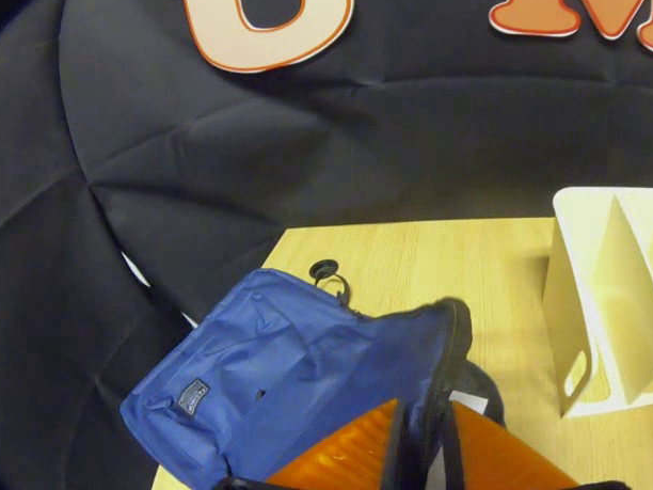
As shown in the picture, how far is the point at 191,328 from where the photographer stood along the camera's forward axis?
88.0 cm

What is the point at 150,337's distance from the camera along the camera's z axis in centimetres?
74.3

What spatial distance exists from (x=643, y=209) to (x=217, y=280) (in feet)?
2.891

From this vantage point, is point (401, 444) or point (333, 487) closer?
point (333, 487)

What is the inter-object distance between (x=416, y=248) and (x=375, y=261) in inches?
3.28

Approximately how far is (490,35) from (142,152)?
651 mm

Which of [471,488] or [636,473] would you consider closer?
[471,488]

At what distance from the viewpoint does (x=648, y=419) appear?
0.707ft

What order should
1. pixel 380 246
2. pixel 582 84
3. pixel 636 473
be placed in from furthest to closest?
pixel 380 246, pixel 582 84, pixel 636 473

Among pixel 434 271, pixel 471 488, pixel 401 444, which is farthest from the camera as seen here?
pixel 434 271

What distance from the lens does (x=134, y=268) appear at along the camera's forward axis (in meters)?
0.801

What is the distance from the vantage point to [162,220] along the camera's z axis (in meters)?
0.726

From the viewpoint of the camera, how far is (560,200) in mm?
339

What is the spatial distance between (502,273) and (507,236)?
10.8 cm

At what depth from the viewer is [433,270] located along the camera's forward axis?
22.11 inches

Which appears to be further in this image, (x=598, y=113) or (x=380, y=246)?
(x=380, y=246)

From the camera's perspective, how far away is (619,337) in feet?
0.978

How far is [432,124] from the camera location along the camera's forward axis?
47.9 cm

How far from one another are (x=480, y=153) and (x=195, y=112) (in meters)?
0.501

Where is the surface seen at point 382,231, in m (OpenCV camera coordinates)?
(0.114, -0.033, 0.692)

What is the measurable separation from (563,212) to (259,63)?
0.499m

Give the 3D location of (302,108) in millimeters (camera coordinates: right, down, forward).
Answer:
(-51, -248, 513)

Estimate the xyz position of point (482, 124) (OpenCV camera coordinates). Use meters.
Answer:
(0.224, -0.216, 0.451)
